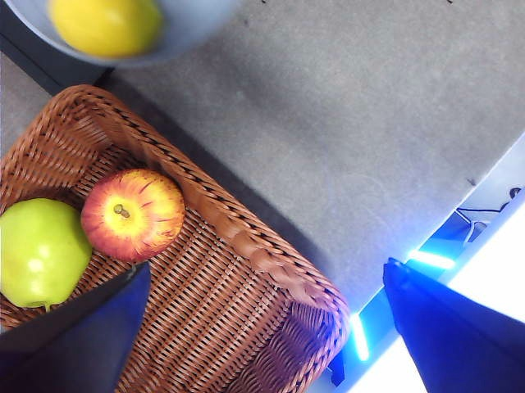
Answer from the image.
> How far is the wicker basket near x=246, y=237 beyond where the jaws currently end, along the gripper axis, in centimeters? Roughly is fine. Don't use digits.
sixteen centimetres
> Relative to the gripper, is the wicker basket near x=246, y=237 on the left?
yes
